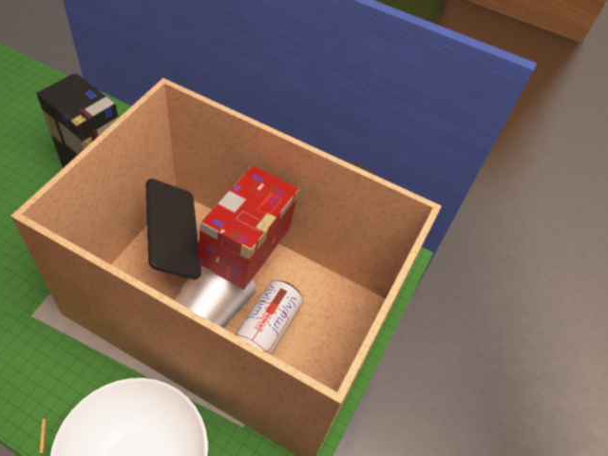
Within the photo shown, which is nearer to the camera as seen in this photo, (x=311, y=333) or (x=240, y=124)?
(x=240, y=124)

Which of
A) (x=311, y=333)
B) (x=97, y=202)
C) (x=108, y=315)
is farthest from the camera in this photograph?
(x=311, y=333)

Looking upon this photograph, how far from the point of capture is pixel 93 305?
2.154 ft

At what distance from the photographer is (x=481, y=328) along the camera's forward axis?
1.894m

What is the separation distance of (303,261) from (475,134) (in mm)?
410

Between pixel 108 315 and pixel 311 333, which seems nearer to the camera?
pixel 108 315

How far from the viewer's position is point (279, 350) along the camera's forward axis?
0.757 metres

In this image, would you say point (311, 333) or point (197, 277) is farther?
point (311, 333)

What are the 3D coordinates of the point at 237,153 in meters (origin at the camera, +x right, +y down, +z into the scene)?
(-0.087, -0.098, 0.747)

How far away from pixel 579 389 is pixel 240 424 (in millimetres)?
1471

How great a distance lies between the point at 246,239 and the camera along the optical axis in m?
0.648

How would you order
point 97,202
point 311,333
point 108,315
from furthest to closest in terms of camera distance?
point 311,333, point 97,202, point 108,315

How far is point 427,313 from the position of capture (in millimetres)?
1903

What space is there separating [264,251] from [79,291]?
22.0cm

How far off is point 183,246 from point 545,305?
5.297 feet

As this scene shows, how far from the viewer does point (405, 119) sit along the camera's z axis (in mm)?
1068

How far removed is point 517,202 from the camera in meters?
2.232

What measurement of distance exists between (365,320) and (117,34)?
35.93 inches

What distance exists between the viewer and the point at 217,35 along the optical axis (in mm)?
1147

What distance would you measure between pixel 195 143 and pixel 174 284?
7.79 inches

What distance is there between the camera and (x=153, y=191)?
0.728 metres

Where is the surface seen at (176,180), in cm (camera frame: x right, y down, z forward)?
(-19.6, -7.2, 87.1)

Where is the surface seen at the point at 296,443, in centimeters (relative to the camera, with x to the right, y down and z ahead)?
(-0.8, 24.4, 64.7)
